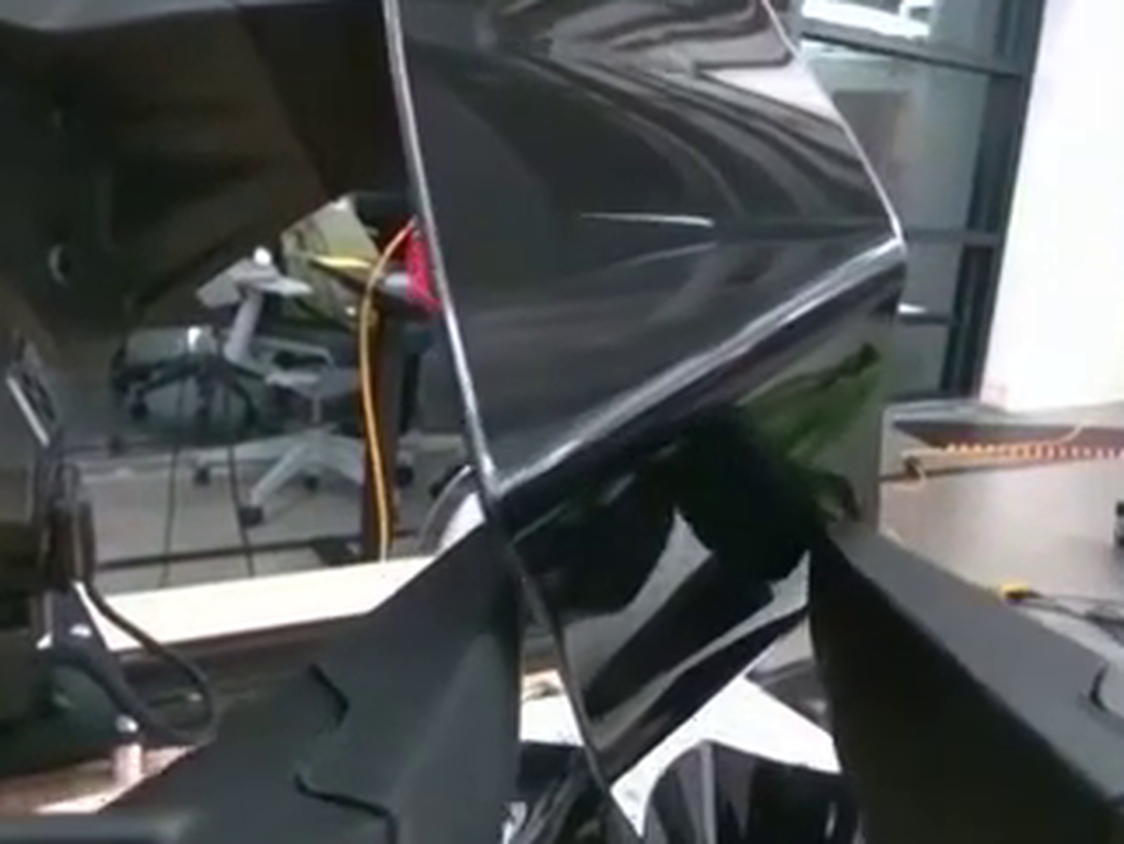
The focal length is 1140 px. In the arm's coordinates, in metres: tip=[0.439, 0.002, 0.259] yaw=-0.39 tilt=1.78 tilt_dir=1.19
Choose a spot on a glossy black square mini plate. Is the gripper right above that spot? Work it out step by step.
Glossy black square mini plate: at (625, 197)
Going straight down, the gripper lands at: (684, 562)
Gap right in the image ≈ -0.007 m
Gap up in the image ≈ 0.001 m
Image right, in the arm's axes = (cos(yaw), sin(yaw)) = (cos(-0.39), sin(-0.39)) = (0.925, -0.380)
Image up, in the arm's axes = (-sin(yaw), cos(yaw)) = (0.380, 0.925)
Move = gap right × image right + gap up × image up = -0.007 × (0.925, -0.380) + 0.001 × (0.380, 0.925) = (-0.006, 0.004) m
Target = tip + move = (0.439, 0.002) + (-0.006, 0.004) = (0.433, 0.006) m
Length of the move = √((-0.006)² + 0.004²) = 0.007 m
Lined up (within 0.02 m)? 0.007 < 0.02, so yes
